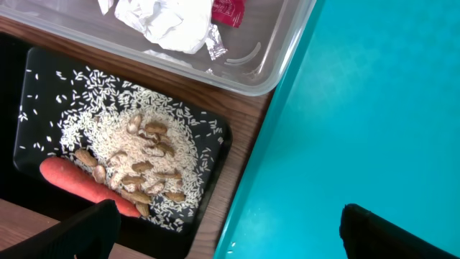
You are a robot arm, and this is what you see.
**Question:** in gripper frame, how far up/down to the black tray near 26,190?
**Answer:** down by 13 centimetres

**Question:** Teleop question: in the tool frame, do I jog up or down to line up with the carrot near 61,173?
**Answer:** down

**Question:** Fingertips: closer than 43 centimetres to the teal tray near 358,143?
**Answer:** yes

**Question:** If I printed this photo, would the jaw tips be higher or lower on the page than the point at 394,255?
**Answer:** higher

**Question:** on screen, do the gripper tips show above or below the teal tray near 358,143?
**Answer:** below

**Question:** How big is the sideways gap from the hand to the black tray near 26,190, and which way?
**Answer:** left by 26 centimetres

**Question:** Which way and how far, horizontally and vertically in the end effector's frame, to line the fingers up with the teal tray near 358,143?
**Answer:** right by 14 centimetres, down by 6 centimetres

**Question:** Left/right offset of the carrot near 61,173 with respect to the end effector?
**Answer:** left by 20 centimetres

